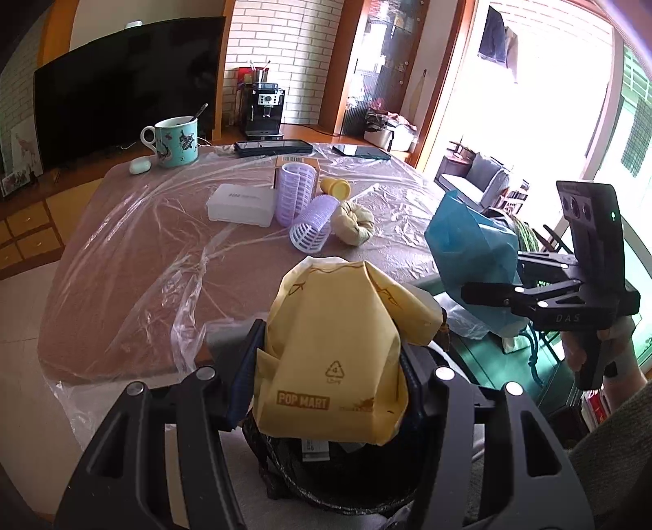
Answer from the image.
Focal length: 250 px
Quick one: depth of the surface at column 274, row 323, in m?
0.09 m from the camera.
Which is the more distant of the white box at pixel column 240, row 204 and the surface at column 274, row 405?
The white box at pixel column 240, row 204 is further.
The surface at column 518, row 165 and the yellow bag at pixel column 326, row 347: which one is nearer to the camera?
The yellow bag at pixel column 326, row 347 is closer to the camera.
